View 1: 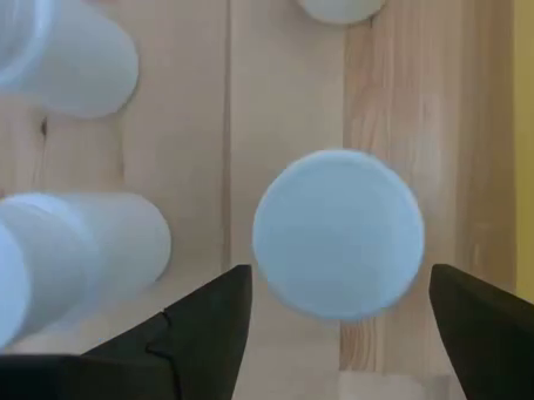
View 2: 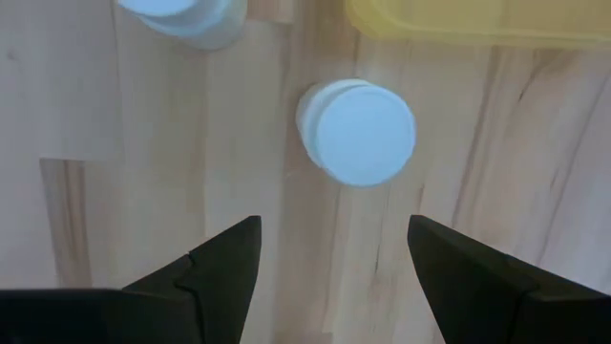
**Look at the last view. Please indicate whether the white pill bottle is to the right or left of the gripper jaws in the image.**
Left.

